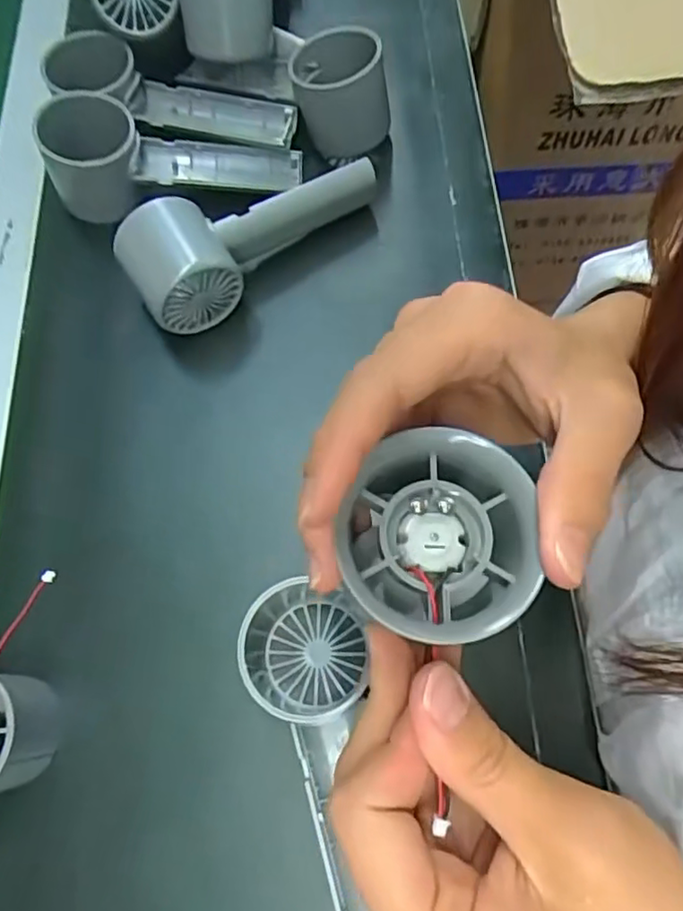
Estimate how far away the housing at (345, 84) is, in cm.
39.9
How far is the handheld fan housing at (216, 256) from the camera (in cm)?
36.4
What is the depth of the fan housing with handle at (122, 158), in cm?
40.2
